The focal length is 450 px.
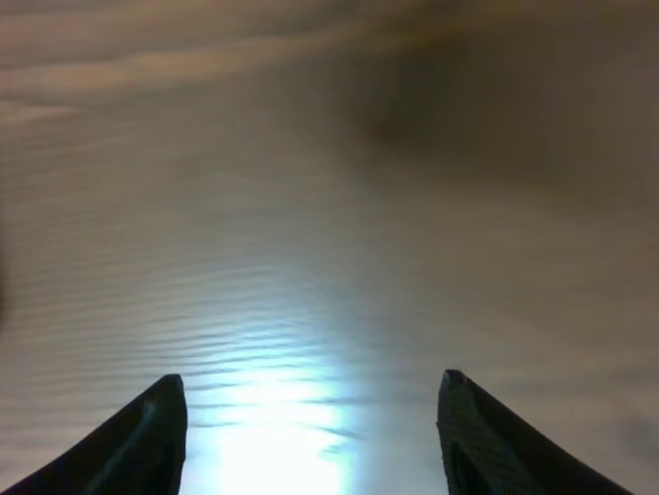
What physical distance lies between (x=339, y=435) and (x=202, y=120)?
0.165 meters

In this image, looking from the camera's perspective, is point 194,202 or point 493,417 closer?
point 493,417

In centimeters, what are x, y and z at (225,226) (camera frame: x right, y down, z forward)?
(-5.0, -1.0, 21.1)

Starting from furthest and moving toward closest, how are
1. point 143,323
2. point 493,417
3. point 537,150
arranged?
point 143,323
point 537,150
point 493,417

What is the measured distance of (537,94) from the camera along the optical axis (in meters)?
0.195

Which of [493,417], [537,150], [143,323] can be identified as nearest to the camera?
[493,417]

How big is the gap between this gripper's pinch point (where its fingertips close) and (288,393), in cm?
12.9

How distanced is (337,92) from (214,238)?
89 millimetres

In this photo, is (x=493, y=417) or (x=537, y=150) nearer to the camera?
(x=493, y=417)

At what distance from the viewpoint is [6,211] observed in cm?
21.9

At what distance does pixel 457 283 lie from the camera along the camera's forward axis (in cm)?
20.6

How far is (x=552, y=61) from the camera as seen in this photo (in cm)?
19.3

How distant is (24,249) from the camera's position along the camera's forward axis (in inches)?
8.68

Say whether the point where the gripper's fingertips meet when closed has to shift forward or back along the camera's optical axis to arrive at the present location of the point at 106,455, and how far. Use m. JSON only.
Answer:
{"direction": "back", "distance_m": 0.035}

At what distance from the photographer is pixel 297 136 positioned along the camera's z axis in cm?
20.4

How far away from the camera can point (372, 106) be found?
7.89 inches

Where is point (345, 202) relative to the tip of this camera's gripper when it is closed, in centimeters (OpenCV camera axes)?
(1.2, -5.5, 11.1)

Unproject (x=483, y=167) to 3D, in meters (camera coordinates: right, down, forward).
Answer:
(0.068, -0.036, 0.200)

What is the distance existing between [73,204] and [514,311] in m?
0.218

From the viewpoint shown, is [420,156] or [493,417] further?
[420,156]

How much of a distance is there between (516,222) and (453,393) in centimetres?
13.5

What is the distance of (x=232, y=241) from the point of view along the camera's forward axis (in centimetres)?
21.2

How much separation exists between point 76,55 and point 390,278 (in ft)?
0.606

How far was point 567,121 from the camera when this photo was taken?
0.195 meters

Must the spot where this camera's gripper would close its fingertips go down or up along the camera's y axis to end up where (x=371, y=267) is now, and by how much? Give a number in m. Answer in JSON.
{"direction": "up", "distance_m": 0.025}

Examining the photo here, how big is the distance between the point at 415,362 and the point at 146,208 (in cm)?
14.9

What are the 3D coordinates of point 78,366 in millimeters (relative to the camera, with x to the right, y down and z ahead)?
(-131, 62, 225)
